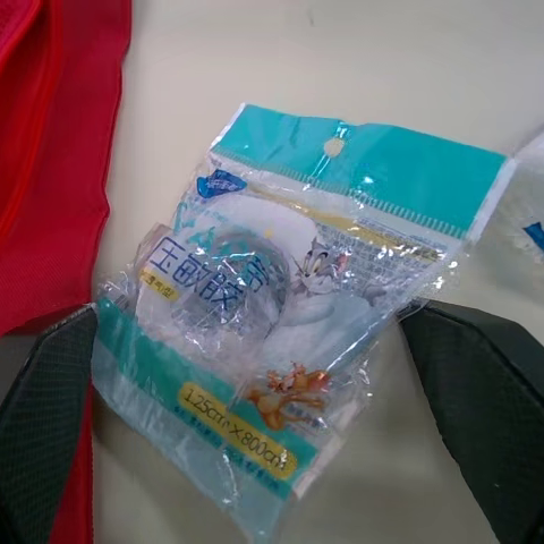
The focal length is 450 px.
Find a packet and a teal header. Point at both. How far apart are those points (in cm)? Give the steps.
Packet: at (313, 223), depth ≈ 9.9 cm
Teal header: at (428, 180), depth ≈ 9.3 cm
Offset in the image plane ≈ 2.4 cm
Depth offset = 9.9 − 9.3 = 0.6 cm
Distance = √(offset in the image plane² + depth offset²) = √(2.4² + 0.6²) = 2.5 cm
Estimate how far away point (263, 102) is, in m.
0.138
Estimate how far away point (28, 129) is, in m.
0.127
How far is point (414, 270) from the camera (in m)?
0.086
